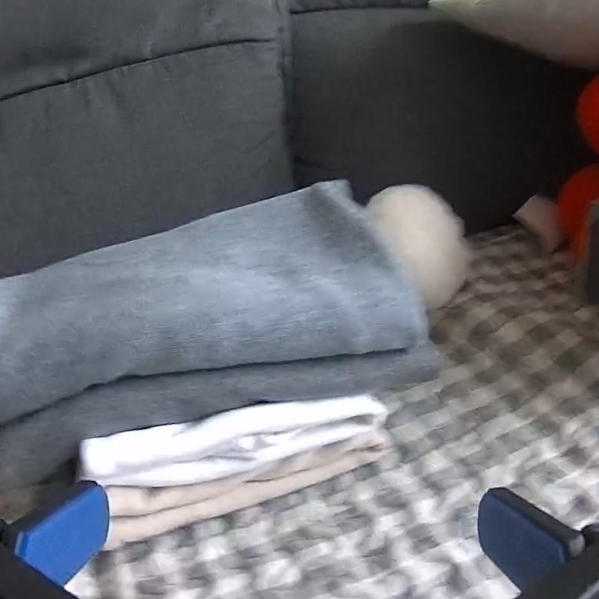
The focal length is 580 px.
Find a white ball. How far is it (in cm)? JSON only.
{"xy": [424, 241], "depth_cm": 45.1}
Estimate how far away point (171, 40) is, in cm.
48.7
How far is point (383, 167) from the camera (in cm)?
57.5
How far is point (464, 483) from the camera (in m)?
0.337
